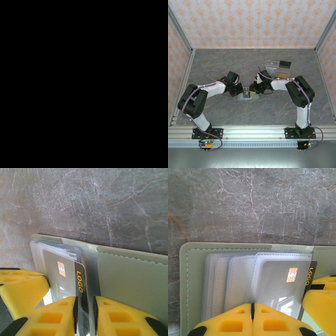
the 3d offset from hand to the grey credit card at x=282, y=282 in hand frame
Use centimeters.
right 2.1, up 1.1 and forward 1.6
